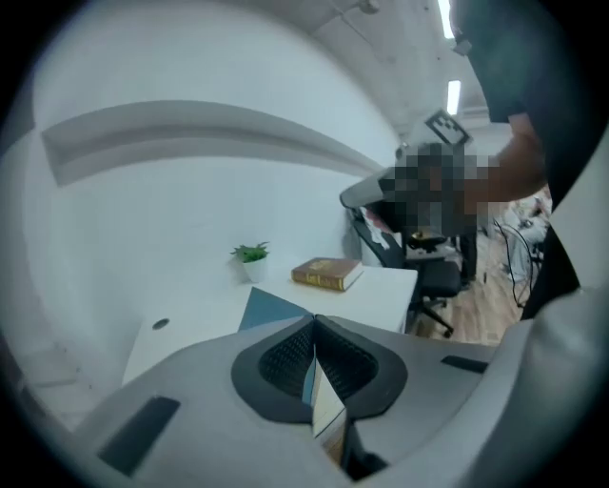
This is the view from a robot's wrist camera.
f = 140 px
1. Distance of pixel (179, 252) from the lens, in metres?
0.443
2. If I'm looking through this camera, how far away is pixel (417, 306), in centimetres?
86.9
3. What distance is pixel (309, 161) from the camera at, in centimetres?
92.2
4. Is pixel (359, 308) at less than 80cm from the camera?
yes
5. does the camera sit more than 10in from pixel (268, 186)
yes
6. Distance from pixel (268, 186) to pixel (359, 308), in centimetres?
68.7
